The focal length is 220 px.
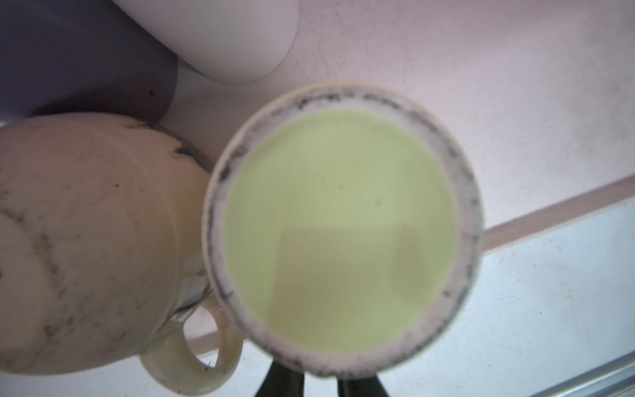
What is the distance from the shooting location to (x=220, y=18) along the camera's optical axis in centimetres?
8.7

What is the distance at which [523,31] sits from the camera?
0.131m

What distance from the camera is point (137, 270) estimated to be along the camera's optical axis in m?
0.072

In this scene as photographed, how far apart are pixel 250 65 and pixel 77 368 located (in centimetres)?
13.8

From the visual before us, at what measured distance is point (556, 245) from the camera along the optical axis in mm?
149

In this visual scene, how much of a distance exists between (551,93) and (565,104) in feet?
0.034

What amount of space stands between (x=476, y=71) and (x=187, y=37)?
0.157 metres

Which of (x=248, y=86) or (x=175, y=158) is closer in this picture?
(x=175, y=158)

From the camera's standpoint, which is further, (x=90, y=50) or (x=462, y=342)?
(x=462, y=342)

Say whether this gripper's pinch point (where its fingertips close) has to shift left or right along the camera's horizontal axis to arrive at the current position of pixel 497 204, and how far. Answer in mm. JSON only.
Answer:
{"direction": "right", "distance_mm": 116}

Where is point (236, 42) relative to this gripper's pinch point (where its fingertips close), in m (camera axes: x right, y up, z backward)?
(-0.038, 0.117, -0.009)

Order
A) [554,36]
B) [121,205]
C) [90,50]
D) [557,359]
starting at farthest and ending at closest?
1. [557,359]
2. [554,36]
3. [90,50]
4. [121,205]

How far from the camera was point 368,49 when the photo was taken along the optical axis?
135mm

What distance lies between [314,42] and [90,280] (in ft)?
0.479

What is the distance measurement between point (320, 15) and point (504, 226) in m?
0.171

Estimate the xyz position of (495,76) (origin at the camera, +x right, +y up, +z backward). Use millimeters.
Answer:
(106, 67, -134)

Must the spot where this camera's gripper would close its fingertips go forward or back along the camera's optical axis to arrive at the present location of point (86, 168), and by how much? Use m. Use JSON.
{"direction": "back", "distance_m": 0.025}

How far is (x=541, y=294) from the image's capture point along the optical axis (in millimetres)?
153

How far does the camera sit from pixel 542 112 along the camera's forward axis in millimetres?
136

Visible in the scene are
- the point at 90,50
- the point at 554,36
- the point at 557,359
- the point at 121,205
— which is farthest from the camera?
the point at 557,359

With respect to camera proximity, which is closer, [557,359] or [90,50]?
[90,50]

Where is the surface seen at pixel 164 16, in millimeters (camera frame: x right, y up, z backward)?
(-59, 63, -84)

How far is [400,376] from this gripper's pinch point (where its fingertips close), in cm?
12.0

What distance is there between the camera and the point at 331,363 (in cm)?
4.8

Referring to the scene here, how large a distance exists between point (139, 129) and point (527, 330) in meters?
0.257

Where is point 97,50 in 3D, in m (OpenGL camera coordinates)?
(-0.094, 0.057, -0.093)

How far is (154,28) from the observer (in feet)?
0.305
